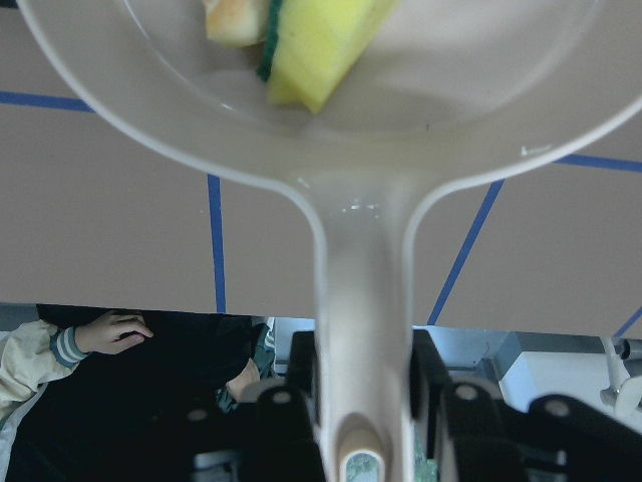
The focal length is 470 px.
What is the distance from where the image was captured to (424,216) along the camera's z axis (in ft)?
1.418

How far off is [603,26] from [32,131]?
1.237 ft

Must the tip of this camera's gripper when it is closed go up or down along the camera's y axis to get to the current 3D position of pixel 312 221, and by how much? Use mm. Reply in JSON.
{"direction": "up", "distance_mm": 44}

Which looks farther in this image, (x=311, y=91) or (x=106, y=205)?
(x=106, y=205)

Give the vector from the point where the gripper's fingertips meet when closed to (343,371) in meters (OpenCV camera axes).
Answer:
(-0.007, 0.000, -0.020)

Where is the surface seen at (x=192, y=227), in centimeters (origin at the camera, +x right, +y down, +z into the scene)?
(-12.6, -1.1, 43.1)

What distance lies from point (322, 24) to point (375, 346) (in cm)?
10.3

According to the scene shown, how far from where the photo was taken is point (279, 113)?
18.5 cm

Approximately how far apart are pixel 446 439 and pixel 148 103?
13.6cm

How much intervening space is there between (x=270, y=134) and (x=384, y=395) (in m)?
0.105

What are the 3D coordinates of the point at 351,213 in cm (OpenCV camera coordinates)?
(0.7, -0.8, 14.1)

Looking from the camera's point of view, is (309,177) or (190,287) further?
(190,287)

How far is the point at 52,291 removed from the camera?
0.489 m

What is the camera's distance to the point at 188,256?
458 millimetres

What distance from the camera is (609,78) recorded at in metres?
0.153

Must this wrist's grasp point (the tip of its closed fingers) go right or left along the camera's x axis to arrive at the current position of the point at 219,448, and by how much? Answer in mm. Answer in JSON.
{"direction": "left", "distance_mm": 35}

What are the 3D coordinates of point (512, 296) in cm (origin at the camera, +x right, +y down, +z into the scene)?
(20.2, 6.3, 51.9)

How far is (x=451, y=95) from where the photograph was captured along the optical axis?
184 mm

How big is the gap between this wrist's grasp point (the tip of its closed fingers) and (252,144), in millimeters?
83

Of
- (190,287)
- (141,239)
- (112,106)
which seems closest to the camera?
(112,106)

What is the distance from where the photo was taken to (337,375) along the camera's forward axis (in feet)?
0.456

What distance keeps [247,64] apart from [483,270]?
1.221ft

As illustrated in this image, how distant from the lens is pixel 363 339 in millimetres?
138

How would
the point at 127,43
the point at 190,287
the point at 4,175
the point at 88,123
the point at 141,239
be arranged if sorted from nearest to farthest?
the point at 127,43 → the point at 88,123 → the point at 4,175 → the point at 141,239 → the point at 190,287

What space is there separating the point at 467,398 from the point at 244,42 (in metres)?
0.143

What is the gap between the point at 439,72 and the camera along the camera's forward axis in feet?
0.605

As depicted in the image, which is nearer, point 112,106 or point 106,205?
point 112,106
